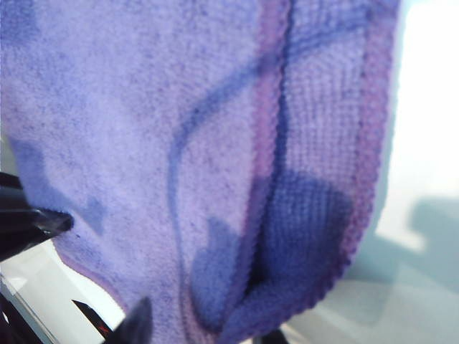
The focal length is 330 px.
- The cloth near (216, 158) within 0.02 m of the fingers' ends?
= no
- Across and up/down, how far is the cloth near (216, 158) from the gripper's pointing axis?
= right 0.004 m, up 0.037 m
